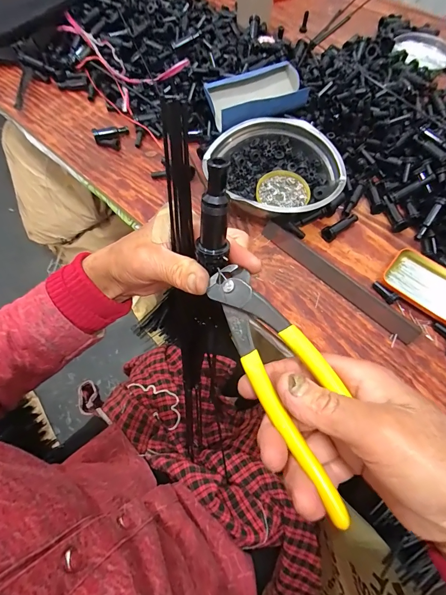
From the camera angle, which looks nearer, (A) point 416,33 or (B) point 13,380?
(B) point 13,380

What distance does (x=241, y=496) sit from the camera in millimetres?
460

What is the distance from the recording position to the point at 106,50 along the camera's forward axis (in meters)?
0.670

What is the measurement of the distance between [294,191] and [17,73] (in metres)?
0.694

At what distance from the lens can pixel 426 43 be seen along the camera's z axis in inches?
29.50

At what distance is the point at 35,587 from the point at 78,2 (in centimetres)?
97.9

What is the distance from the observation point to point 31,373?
1.053 ft

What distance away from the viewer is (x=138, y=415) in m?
0.518

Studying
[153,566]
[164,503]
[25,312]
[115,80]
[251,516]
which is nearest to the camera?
[153,566]

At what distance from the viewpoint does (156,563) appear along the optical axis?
0.242m

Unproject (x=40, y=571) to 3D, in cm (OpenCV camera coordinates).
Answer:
(-9.9, 14.8, 17.1)

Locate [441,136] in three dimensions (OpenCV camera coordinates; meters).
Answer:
(0.367, -0.270, 0.531)

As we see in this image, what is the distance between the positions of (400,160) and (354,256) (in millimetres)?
191

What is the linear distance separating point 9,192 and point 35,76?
1.177 meters

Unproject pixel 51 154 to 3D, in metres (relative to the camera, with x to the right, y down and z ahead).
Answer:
(-0.346, -0.287, 0.636)

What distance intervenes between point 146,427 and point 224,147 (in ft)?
1.604

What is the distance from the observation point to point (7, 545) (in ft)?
0.582

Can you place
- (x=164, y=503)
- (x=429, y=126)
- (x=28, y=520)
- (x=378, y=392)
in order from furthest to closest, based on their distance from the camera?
(x=429, y=126)
(x=164, y=503)
(x=28, y=520)
(x=378, y=392)

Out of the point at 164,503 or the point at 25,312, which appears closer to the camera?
the point at 25,312

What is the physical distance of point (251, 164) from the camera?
21.73 inches

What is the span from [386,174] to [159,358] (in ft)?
1.731

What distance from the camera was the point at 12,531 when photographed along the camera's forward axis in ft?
0.608

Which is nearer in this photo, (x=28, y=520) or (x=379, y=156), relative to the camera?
(x=28, y=520)
